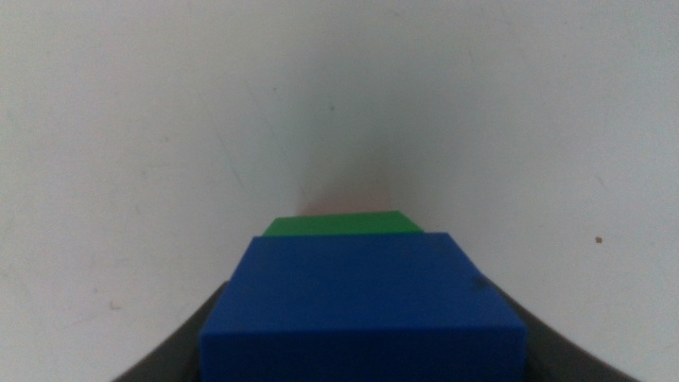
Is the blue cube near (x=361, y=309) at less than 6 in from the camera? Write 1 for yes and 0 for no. 1
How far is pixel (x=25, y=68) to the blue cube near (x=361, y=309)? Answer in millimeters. Approximately 214 mm.
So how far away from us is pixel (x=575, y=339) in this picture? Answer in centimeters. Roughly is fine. Approximately 25 cm.
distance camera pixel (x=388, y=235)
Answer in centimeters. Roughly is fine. Approximately 16 cm.
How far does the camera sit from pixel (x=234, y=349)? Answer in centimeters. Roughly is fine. Approximately 9 cm.
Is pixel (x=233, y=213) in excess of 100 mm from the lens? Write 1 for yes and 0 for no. 1
